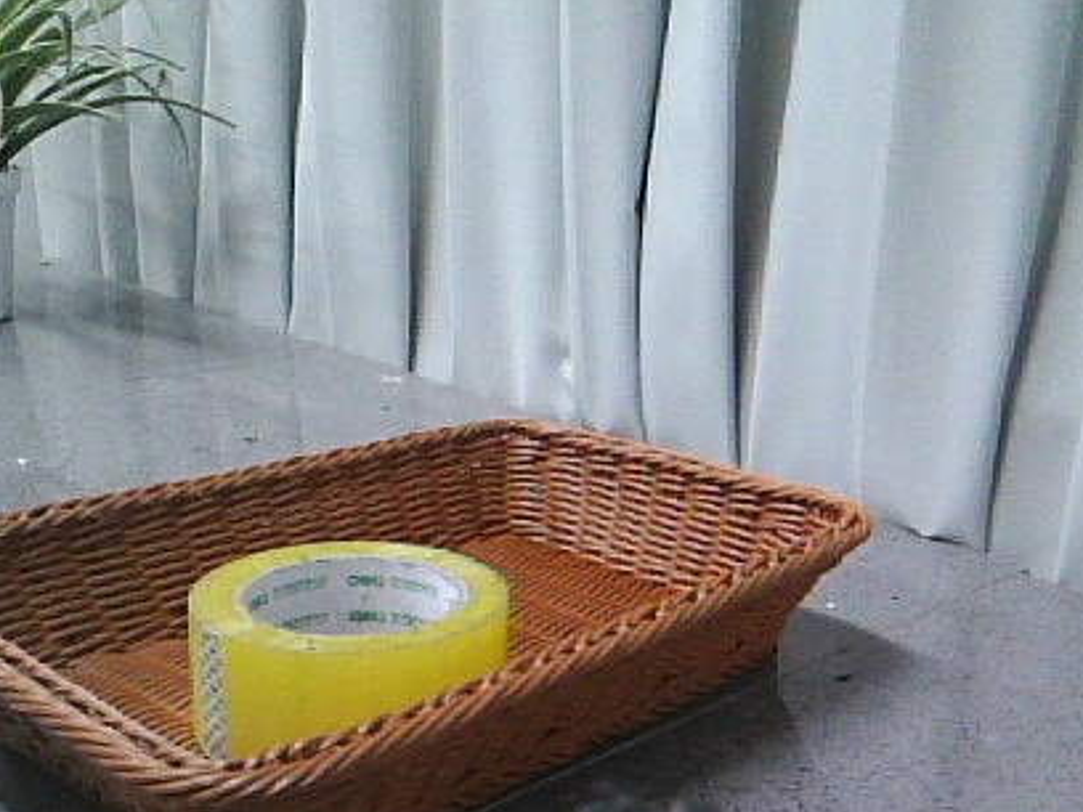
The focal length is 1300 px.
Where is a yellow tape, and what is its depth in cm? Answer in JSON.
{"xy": [364, 614], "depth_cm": 49.6}
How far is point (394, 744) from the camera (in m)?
0.359
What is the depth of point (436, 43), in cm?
99.6
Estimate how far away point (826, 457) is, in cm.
79.1
